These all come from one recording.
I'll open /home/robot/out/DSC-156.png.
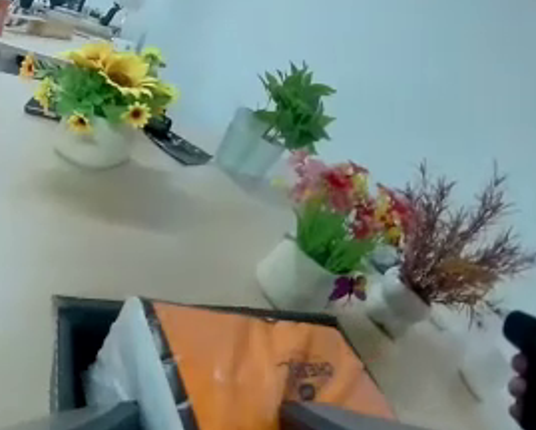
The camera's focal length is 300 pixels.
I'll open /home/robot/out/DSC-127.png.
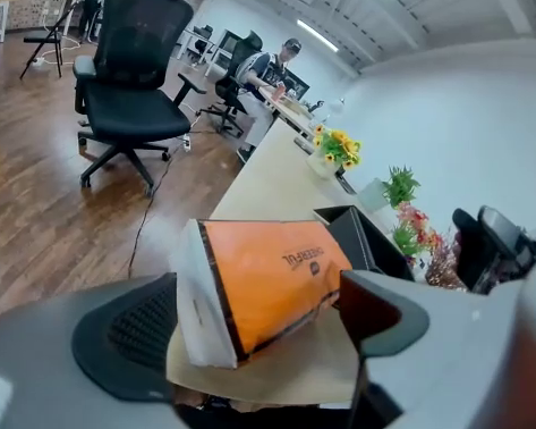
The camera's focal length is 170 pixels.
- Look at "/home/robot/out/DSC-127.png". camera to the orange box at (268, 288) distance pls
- Estimated at 10 cm.
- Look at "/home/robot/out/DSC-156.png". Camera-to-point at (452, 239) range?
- Depth: 42 cm.
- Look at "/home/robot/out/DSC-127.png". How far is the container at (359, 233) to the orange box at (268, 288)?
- Just about 17 cm.
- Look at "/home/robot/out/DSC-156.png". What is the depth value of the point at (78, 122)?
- I'd say 32 cm.
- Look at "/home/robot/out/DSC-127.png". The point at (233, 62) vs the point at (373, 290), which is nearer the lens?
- The point at (373, 290), by the look of it.
